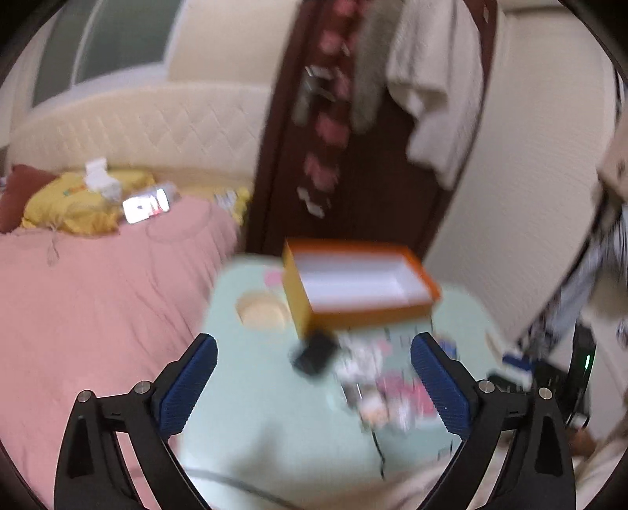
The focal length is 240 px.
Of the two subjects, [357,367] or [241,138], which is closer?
[357,367]

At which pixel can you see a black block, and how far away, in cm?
(316,353), 26.6 cm

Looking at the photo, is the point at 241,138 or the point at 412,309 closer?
the point at 412,309

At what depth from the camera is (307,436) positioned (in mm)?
205

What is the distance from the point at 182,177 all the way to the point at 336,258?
2.325ft

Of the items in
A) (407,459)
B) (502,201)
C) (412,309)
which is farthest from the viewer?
(502,201)

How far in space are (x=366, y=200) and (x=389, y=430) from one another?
2.616 feet

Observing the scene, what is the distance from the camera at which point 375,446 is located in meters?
0.206

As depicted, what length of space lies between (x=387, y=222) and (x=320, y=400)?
821 mm

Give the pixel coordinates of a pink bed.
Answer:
(98, 297)

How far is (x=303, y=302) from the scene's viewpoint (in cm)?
28.9

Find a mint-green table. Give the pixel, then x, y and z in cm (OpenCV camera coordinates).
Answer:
(271, 431), at (-4.3, 16.6, 20.2)

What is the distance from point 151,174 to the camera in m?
0.723

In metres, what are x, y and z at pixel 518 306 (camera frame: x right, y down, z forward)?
(0.639, 0.122, 0.549)

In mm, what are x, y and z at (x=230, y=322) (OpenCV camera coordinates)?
(-111, 73, 304)

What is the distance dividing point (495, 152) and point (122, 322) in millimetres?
1232

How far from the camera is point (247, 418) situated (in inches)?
8.13

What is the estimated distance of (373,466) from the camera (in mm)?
185

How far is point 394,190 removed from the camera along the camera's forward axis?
859mm

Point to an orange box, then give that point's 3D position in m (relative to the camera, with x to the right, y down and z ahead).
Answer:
[353, 286], at (0.070, 0.033, 0.426)

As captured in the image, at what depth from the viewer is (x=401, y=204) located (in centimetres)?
89.3
